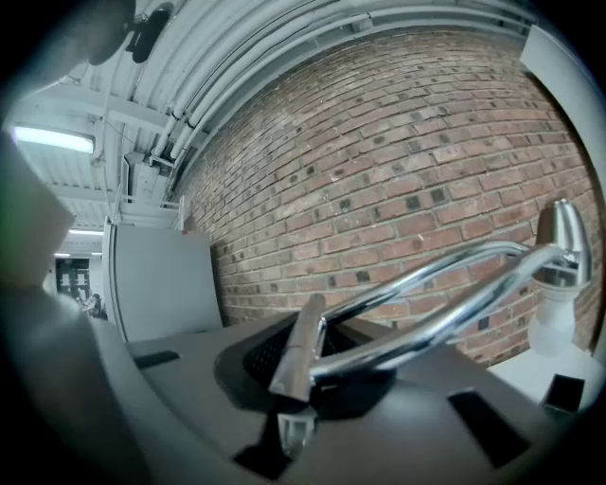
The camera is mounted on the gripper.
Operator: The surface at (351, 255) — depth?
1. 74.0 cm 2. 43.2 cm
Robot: 2.
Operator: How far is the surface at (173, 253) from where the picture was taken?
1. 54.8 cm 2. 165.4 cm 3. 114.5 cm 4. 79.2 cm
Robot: 1.
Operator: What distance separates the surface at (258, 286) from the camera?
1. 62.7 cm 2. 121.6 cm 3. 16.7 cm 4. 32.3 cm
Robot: 1.
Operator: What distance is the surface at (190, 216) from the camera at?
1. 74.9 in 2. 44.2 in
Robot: 2.
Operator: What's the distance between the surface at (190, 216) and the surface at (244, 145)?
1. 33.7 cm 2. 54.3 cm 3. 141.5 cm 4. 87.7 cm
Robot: 4.
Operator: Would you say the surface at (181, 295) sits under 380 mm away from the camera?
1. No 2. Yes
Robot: 1.
